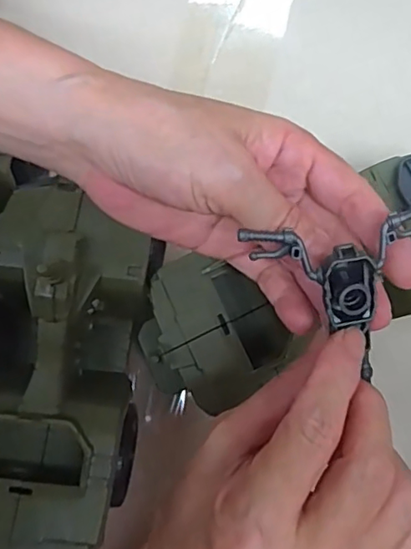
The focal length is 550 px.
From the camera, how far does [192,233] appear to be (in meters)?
0.238

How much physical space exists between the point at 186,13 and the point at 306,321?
0.280 metres

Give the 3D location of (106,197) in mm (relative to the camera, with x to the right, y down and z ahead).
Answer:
(-39, -32, 224)

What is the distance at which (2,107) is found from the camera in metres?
0.209

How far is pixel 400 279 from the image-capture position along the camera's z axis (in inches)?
8.15

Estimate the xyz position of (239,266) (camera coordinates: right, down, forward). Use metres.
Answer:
(0.016, -0.005, 0.252)

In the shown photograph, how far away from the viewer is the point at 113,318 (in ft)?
1.042

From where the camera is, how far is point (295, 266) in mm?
245

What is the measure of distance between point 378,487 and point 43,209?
0.669 ft

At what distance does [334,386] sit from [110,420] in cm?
13.1

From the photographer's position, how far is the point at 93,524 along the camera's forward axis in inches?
10.67

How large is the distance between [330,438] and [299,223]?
0.076m

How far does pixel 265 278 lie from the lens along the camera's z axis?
0.249 metres

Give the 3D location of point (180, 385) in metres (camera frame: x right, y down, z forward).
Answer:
(-0.012, 0.058, 0.313)

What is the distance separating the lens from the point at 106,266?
11.24 inches

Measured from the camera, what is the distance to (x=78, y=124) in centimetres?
20.8

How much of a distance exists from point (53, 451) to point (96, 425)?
3.3cm
